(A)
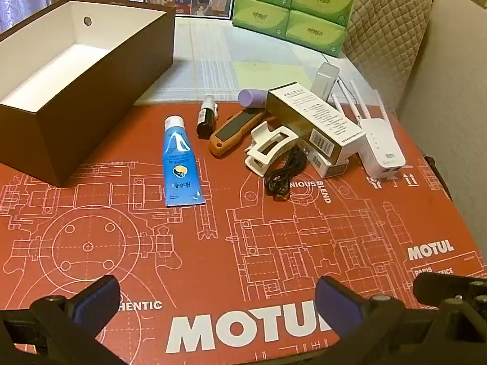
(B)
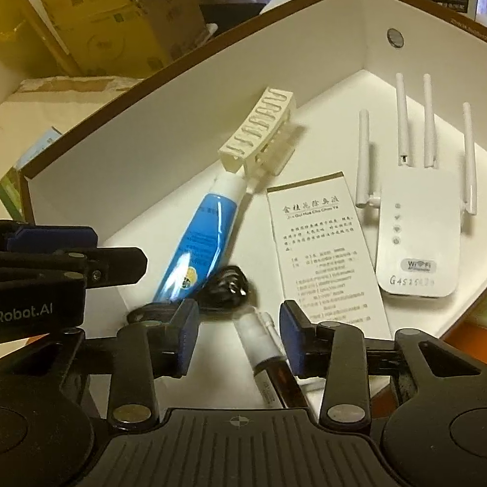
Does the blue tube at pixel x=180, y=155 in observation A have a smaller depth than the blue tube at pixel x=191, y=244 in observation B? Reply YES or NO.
NO
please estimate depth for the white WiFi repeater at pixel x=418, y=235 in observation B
0.212 m
